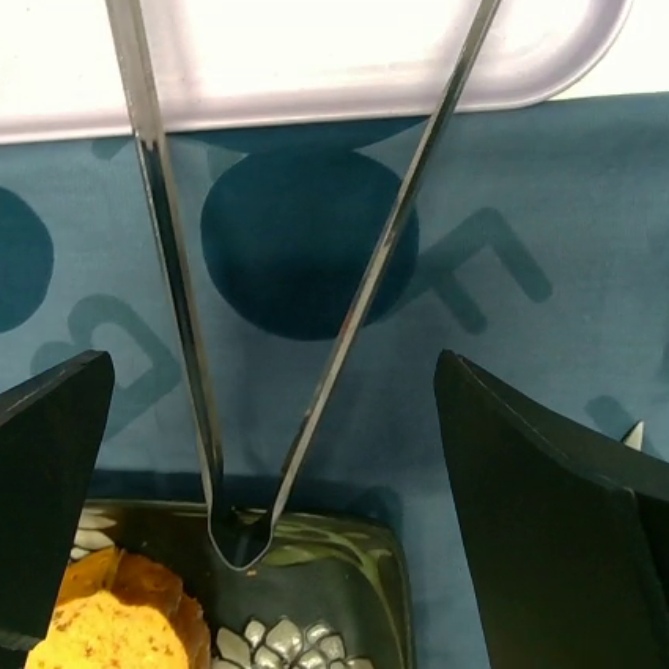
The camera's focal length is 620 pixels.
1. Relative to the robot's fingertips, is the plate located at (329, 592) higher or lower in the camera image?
Lower.
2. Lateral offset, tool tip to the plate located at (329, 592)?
19 millimetres right.
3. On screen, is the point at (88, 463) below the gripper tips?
Yes.
